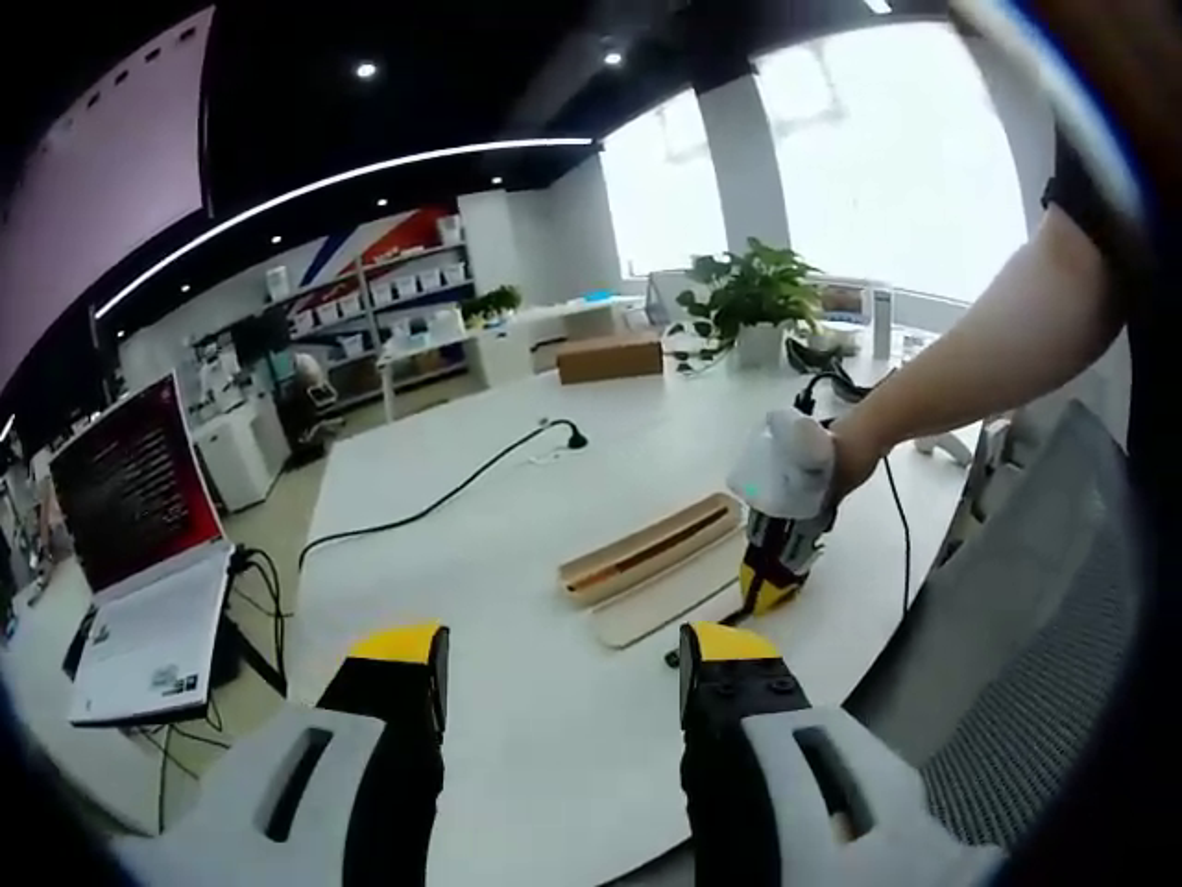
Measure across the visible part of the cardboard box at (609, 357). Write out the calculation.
True size: about 29.3 cm
Opposite edges: (556, 363), (659, 352)
Size in pixels = sqrt((659 - 556)^2 + (363 - 352)^2) = 104 px
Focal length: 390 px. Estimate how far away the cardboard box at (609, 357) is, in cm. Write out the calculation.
Distance from the camera = focal length * true size / size in pixels = 390 * 29.3 / 104 = 109.9 cm
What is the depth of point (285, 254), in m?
4.231
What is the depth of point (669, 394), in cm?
90.8
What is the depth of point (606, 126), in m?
3.517
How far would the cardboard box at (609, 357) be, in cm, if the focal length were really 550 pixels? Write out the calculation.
Distance from the camera = focal length * true size / size in pixels = 550 * 29.3 / 104 = 155.0 cm
